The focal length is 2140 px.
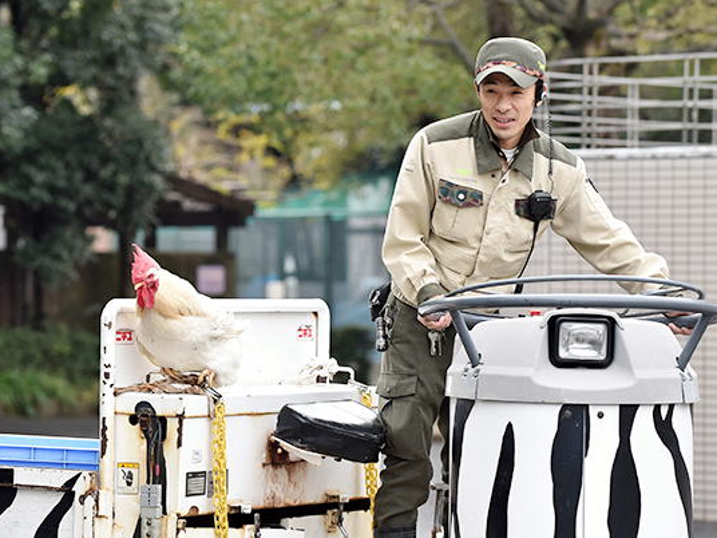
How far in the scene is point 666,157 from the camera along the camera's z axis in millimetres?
15125

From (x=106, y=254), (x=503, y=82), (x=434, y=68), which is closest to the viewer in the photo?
(x=503, y=82)

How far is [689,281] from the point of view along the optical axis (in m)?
15.1

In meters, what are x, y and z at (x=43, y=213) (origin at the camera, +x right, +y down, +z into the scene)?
(-4.49, -0.79, 30.45)

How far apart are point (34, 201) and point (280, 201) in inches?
749

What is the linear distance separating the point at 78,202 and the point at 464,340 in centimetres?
2384

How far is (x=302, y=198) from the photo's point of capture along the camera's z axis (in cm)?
4702

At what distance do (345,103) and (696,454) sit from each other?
46.6 ft

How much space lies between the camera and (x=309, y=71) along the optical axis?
28.4 meters

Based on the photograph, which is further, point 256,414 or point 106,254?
point 106,254

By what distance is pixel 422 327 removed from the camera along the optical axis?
7.93 m

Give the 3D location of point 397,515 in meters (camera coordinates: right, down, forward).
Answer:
(0.15, 0.91, 7.86)

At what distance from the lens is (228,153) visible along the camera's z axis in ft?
216

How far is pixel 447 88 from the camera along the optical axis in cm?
2776

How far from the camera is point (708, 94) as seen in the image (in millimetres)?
32850

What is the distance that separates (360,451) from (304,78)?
68.9ft

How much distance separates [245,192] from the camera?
6048 cm

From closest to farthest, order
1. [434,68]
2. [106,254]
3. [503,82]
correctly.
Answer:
[503,82] < [434,68] < [106,254]

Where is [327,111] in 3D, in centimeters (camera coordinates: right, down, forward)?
(-47, -235, 3194)

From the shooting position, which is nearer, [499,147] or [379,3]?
[499,147]

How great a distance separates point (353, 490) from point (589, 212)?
1571mm

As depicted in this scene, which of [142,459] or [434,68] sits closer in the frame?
[142,459]

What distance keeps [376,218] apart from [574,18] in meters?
16.2
